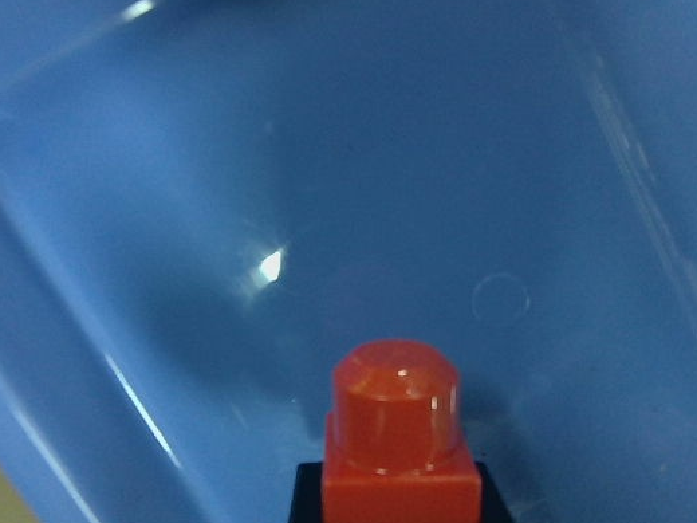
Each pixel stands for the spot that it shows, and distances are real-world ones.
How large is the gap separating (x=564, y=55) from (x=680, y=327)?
0.283 feet

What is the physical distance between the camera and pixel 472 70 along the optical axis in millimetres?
167

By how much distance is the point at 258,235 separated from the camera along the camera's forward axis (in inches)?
6.84

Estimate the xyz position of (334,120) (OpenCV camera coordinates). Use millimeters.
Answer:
(-4, -38, 168)

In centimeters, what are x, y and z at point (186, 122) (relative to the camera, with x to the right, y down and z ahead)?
(-4.3, -3.7, 16.7)

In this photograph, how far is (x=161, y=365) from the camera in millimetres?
180

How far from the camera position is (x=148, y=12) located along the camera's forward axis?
16.0 cm

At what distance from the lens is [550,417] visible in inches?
7.39

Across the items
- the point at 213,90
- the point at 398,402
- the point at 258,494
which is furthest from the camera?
the point at 258,494

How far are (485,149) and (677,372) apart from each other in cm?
9.0

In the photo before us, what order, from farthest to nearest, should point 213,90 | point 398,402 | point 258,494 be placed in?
point 258,494 → point 213,90 → point 398,402

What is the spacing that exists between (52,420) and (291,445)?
0.067 m

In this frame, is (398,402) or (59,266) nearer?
(398,402)

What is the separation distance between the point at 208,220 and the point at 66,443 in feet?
0.226

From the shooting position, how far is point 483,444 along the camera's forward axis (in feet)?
0.619

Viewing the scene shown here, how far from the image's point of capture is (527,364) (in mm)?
184

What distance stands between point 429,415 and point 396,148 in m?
0.079

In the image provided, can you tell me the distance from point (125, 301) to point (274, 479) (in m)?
0.070

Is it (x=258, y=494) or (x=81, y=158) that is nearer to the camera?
(x=81, y=158)

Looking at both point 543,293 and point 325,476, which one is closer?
point 325,476

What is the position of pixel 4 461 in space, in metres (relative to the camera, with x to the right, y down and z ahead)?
(-0.086, 0.050, 0.153)

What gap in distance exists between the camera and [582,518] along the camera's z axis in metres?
0.195

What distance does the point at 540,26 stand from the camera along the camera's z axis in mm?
166
